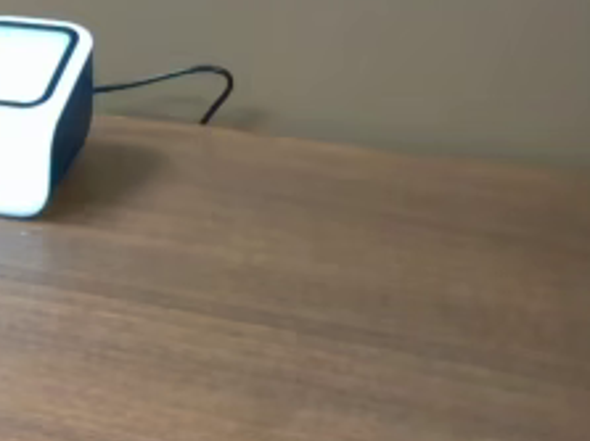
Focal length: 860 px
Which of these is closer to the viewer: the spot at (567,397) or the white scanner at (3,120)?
spot at (567,397)
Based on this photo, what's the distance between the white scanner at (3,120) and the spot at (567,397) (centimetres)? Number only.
33.3
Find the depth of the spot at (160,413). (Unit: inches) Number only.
14.8
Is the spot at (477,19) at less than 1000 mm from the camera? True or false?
true
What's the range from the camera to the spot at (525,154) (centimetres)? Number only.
64.9
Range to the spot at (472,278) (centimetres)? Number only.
49.8
